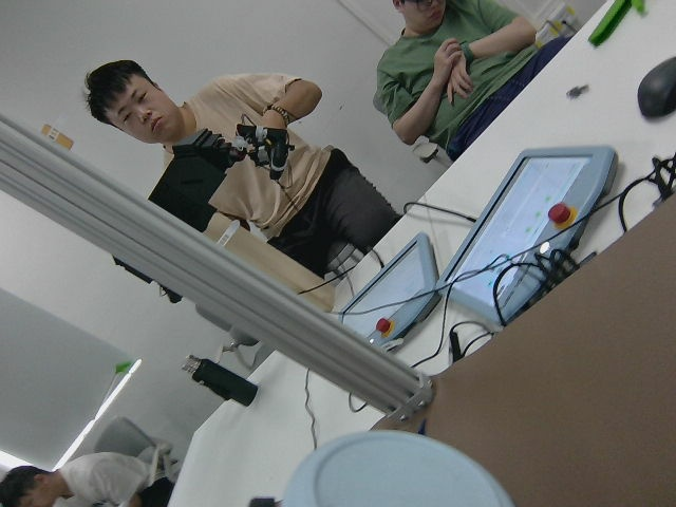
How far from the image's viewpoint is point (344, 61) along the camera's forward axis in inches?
87.46

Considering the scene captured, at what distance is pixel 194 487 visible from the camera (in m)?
1.425

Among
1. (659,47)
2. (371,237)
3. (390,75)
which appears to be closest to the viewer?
(659,47)

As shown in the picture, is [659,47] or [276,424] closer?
[659,47]

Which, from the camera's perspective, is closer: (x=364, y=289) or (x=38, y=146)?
(x=38, y=146)

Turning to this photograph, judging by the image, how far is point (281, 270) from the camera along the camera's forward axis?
51.11 inches

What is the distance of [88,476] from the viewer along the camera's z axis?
2.457m

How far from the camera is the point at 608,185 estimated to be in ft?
2.254

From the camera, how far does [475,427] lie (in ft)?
1.679

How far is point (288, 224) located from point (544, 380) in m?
1.280

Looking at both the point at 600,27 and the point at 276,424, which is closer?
the point at 600,27

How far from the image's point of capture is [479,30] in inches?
66.22

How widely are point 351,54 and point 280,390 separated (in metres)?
1.561

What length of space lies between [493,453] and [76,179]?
0.473 metres

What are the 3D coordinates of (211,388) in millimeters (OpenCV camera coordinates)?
(-366, 391, 1402)

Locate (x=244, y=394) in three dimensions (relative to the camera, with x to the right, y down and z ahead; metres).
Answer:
(-0.277, 0.418, 1.430)

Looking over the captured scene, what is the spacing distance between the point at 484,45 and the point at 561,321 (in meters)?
1.348

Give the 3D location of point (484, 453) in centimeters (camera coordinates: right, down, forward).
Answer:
(14.4, 20.0, 48.3)

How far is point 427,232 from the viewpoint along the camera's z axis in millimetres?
1095

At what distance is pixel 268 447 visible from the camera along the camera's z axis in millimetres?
1167

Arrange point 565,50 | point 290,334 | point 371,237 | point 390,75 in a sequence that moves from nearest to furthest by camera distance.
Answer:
point 290,334 → point 565,50 → point 371,237 → point 390,75

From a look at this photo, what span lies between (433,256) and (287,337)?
0.516m

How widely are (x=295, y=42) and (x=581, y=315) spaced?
6.635 feet
